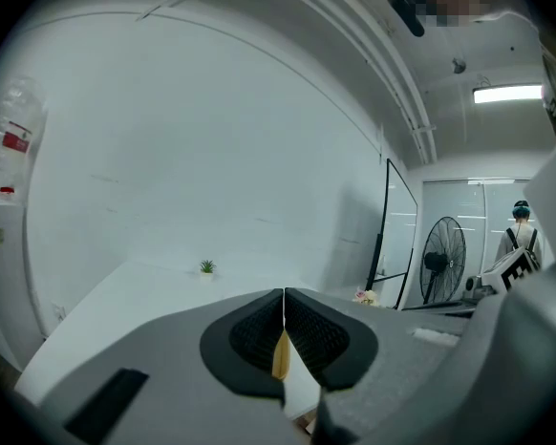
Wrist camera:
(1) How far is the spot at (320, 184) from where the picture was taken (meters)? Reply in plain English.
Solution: Looks like 0.930m.
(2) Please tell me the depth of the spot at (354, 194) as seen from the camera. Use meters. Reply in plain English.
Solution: I'd say 1.143m.
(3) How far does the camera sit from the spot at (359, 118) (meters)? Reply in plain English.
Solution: 1.200m, roughly.
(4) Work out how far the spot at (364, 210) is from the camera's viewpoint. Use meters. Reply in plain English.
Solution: Roughly 1.245m from the viewpoint.
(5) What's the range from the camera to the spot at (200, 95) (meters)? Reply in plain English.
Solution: Maybe 0.527m.
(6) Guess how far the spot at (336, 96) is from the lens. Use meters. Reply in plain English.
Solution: I'd estimate 0.996m.
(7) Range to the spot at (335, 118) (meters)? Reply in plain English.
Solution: Maybe 0.988m.
